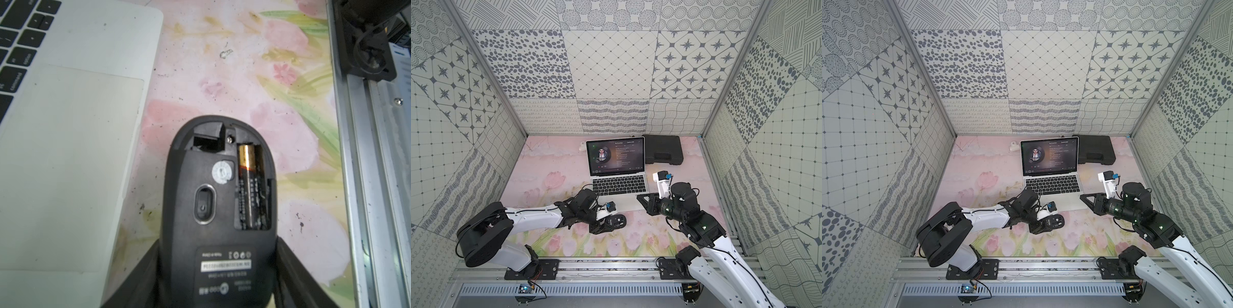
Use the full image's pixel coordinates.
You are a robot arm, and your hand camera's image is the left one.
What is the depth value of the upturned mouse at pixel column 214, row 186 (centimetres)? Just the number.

8.1

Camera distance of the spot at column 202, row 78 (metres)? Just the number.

0.175

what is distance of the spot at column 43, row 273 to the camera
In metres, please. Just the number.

0.111

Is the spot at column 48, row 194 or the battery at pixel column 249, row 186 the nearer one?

battery at pixel column 249, row 186

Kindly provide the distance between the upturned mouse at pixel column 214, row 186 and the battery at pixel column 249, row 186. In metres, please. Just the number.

0.020

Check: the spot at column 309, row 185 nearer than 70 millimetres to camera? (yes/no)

no

